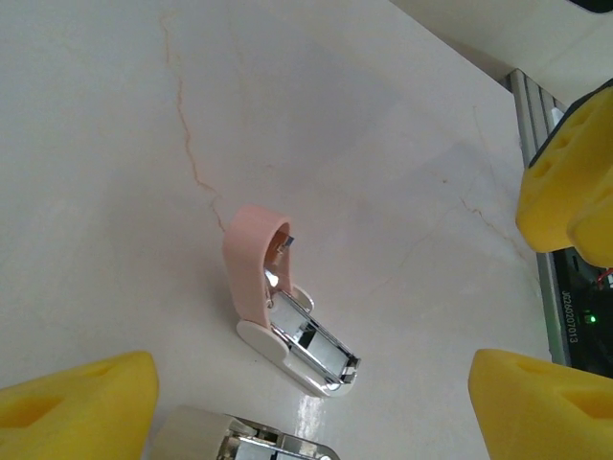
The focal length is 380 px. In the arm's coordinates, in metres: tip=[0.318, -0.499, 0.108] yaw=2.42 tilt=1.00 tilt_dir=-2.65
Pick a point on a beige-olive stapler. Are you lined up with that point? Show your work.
Beige-olive stapler: at (240, 436)
Spot straight below the gripper: (217, 389)
Error right in the image ≈ 0.004 m
Error up in the image ≈ -0.018 m
Image right, in the arm's axes = (cos(yaw), sin(yaw)) = (cos(2.42), sin(2.42)) = (-0.751, 0.661)
Image up, in the arm's axes = (-sin(yaw), cos(yaw)) = (-0.661, -0.751)
Move = error right × image right + error up × image up = 0.004 × (-0.751, 0.661) + (-0.018) × (-0.661, -0.751) = (0.009, 0.016) m
Target = tip + move = (0.318, -0.499) + (0.009, 0.016) = (0.327, -0.483) m
Length of the move = √(0.009² + 0.016²) = 0.018 m
Lined up (within 0.02 m)? 0.018 < 0.02, so yes
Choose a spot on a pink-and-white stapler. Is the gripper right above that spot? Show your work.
Pink-and-white stapler: at (279, 307)
Spot straight below the gripper: (217, 389)
Error right in the image ≈ 0.018 m
Error up in the image ≈ 0.032 m
Image right, in the arm's axes = (cos(yaw), sin(yaw)) = (cos(2.42), sin(2.42)) = (-0.751, 0.661)
Image up, in the arm's axes = (-sin(yaw), cos(yaw)) = (-0.661, -0.751)
Move = error right × image right + error up × image up = 0.018 × (-0.751, 0.661) + 0.032 × (-0.661, -0.751) = (-0.035, -0.012) m
Target = tip + move = (0.318, -0.499) + (-0.035, -0.012) = (0.283, -0.511) m
Length of the move = √((-0.035)² + (-0.012)²) = 0.037 m
Lined up (within 0.02 m)? 0.037 ≥ 0.02, so no
